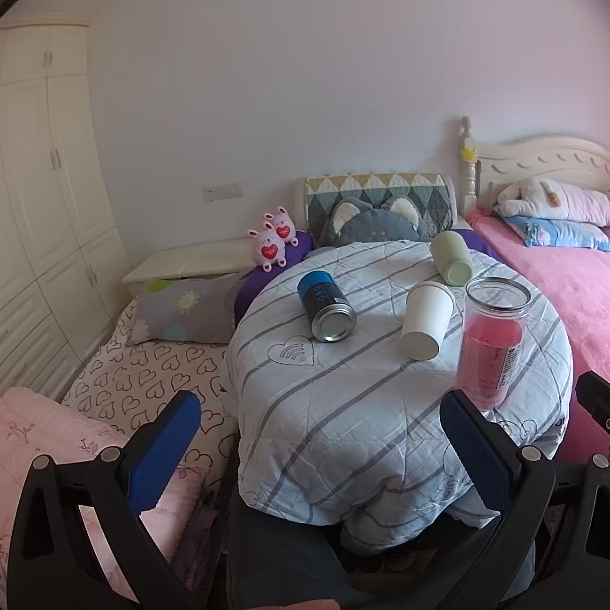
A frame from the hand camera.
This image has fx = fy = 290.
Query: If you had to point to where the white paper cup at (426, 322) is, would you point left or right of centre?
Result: right
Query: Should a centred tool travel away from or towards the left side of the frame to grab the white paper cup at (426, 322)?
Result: away from
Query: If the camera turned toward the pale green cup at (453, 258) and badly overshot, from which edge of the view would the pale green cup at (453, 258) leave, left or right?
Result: left
